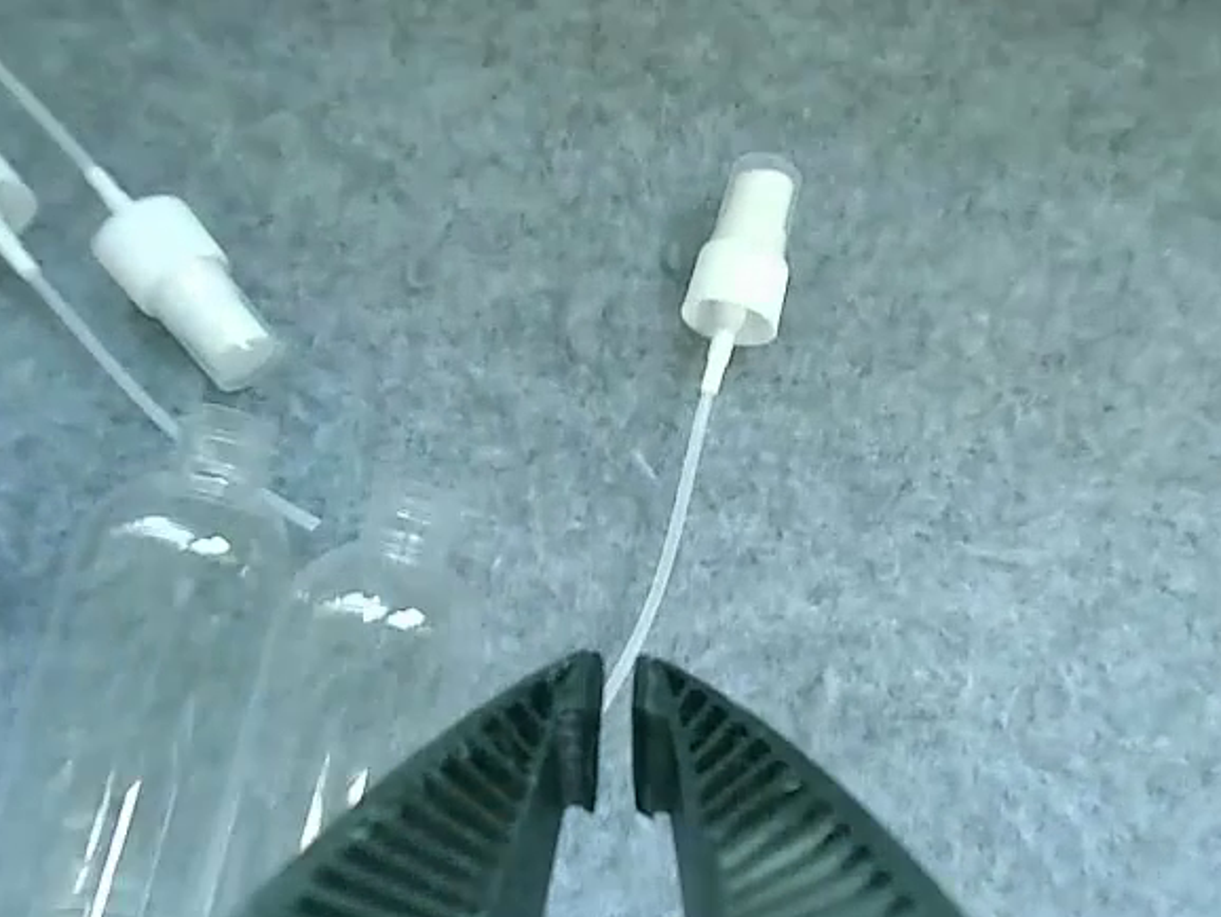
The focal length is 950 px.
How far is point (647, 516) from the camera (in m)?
0.23
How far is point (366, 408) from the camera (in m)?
0.23
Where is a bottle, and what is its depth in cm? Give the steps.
Position in the image: (104, 852)
Opposite edges: (28, 688), (235, 737)
Apparent span = sqrt((235 - 28)^2 + (737 - 688)^2) = 213 px
Actual span ≈ 4.7 cm
Depth = focal length * actual span / apparent span = 950 * 4.7 / 213 = 21.0 cm
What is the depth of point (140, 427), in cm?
22.1
